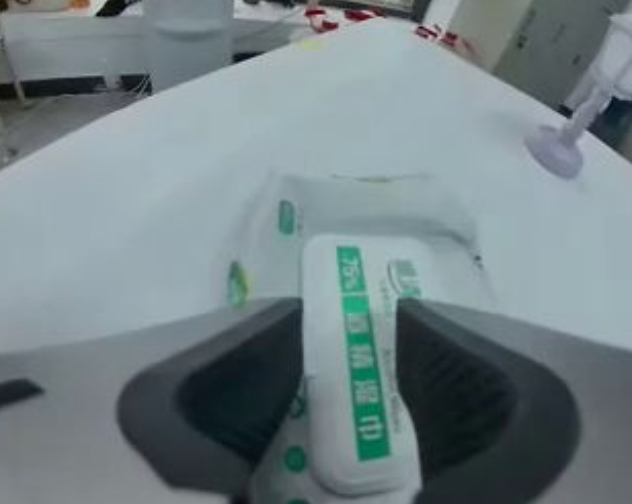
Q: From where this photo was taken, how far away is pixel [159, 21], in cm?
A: 76
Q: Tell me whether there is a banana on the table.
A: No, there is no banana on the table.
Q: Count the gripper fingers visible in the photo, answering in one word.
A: Two
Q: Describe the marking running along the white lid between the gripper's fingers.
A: Green stripe with white characters
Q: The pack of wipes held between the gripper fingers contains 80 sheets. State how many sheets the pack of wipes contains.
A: The pack of wipes contains 80 sheets.
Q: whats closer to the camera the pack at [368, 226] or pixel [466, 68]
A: pack at [368, 226]
